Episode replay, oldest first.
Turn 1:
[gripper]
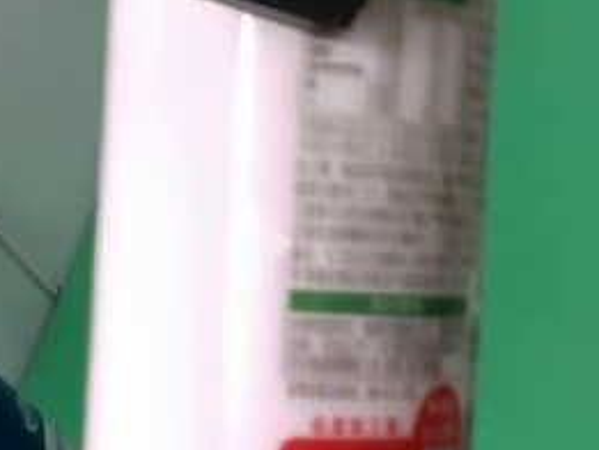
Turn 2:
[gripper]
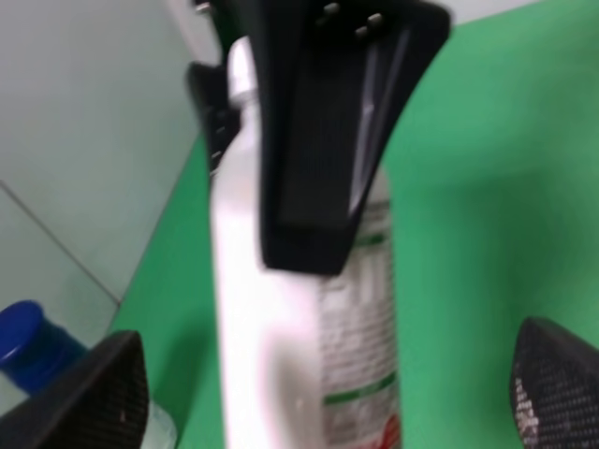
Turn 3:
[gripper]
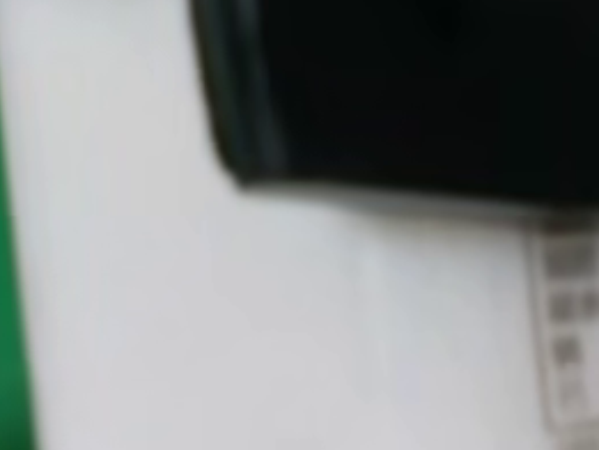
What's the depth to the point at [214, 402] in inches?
2.8 in.
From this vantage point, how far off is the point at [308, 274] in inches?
2.7 in.
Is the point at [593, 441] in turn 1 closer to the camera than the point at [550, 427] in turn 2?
No.
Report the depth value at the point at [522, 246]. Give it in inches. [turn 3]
2.6 in.
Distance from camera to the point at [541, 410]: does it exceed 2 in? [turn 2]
Yes.
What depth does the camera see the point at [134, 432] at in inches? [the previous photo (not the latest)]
3.4 in.
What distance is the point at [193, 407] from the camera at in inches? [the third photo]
2.9 in.
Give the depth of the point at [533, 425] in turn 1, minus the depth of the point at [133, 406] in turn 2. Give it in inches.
10.9 in.
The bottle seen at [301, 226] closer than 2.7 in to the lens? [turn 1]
No.
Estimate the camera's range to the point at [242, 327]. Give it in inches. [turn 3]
2.8 in.
